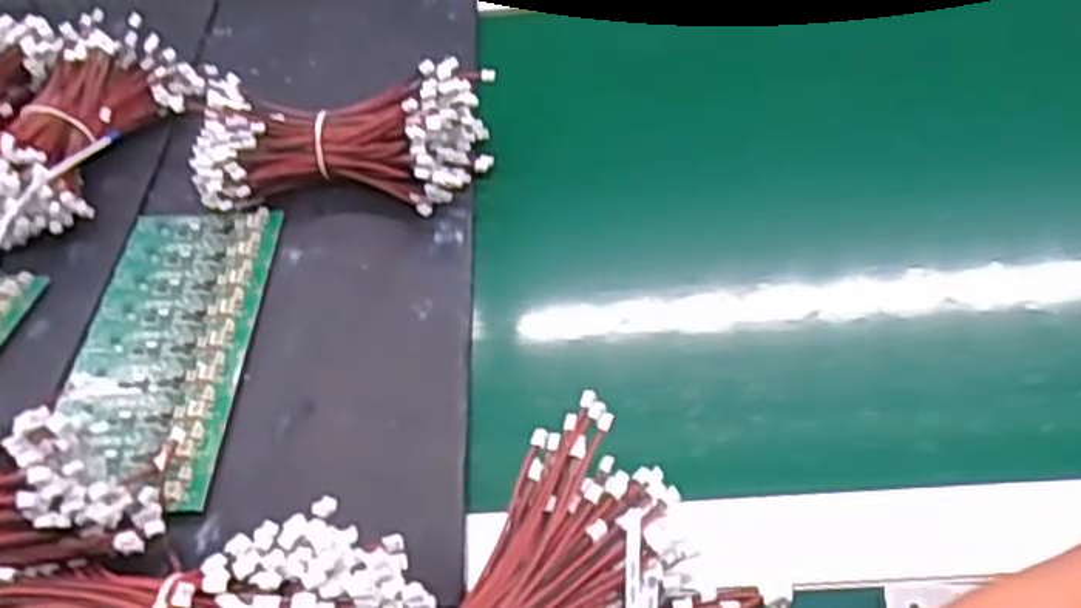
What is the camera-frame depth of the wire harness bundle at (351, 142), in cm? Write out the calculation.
Opposite edges: (192, 150), (494, 158)
Physical span across the view ≈ 17.4 cm
Span in pixels = √((494 − 192)² + (158 − 150)²) = 302 px
Focal length ≈ 950 px
Depth = focal length × physical span / span in pixels = 950 × 17.4 / 302 = 54.7 cm
